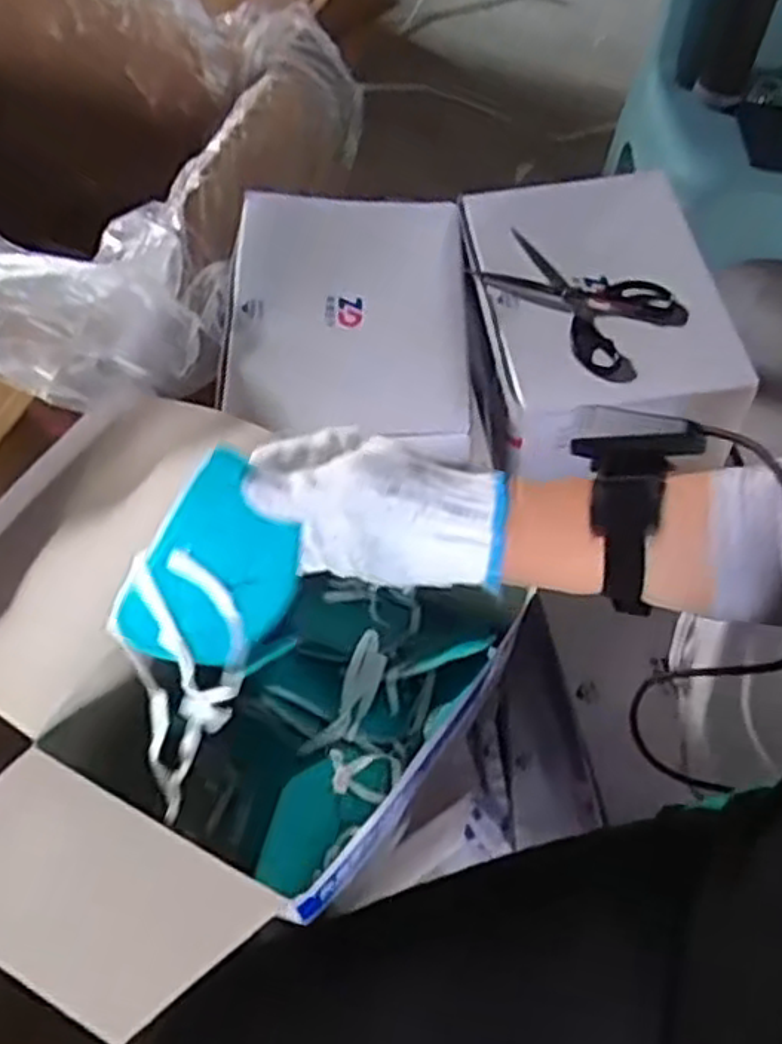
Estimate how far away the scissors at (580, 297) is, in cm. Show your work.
Edge pixels: (477, 269), (615, 383)
Real size across the view ~ 14.9 cm
Size in pixels = sqrt((615 - 477)**2 + (383 - 269)**2) = 179 px
Focal length ~ 930 px
Distance from the camera = focal length * real size / size in pixels = 930 * 14.9 / 179 = 77.4 cm
